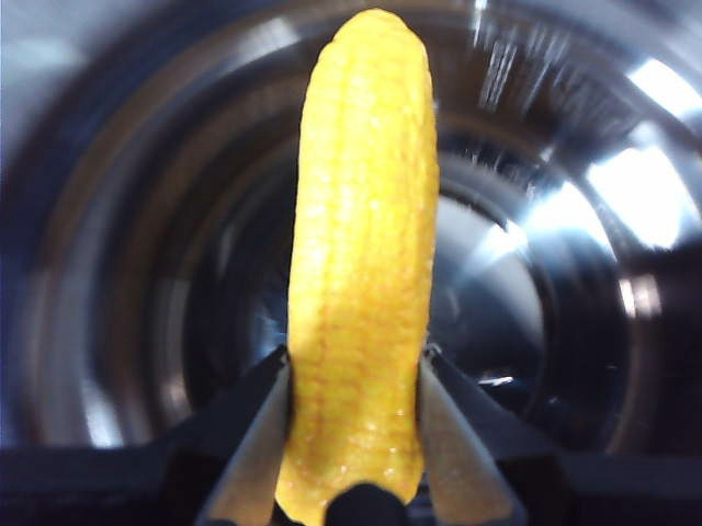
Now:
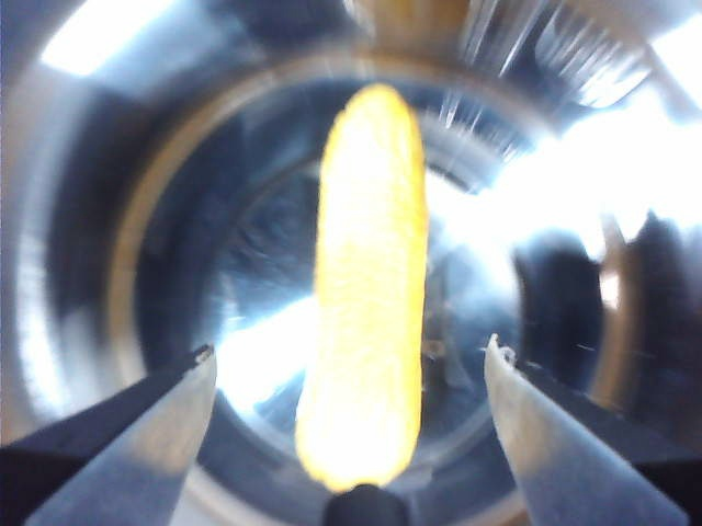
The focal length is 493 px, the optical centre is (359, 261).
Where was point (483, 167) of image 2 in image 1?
[506, 202]
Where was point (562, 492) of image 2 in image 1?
on the gripper
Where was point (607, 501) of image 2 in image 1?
on the gripper
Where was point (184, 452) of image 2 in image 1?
on the gripper
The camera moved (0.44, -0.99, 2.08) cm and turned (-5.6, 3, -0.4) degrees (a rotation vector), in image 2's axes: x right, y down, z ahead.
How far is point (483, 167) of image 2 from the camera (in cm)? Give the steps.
Match in image 1: (506, 202)
Lens distortion: small
With the camera's turn undone = (506, 202) rotated by (5.6, -3, 0.4) degrees = (481, 155)
Disparity in y = 155 - 167 = -12 px
Pixels from centre = 155 - 261 = -106 px
Depth = (focal length * move down - pixels from centre * move ahead) / disparity = (493 * (-0.99) - (-106) * 2.08) / (-12) = (-488.07 - (-220.48)) / (-12) = -267.59 / (-12) = 22.3 cm
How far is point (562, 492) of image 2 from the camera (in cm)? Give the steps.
Match in image 1: it moves with the camera, so can't triangulate
Depth by eye ~ 7.1 cm
